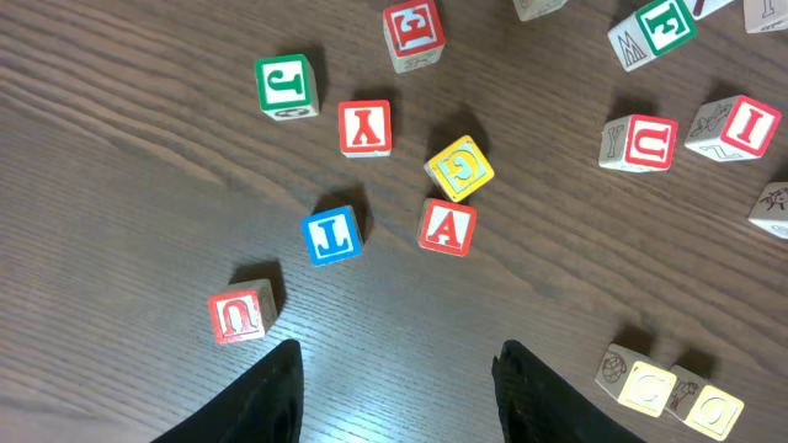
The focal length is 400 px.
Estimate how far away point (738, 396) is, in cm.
28.6
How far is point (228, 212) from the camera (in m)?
0.27
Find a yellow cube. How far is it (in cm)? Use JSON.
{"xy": [458, 167], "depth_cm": 23.8}
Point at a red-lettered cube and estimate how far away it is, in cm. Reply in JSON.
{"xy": [365, 116], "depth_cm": 23.4}
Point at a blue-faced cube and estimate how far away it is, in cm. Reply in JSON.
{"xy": [329, 228], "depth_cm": 23.9}
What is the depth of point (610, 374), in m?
0.27
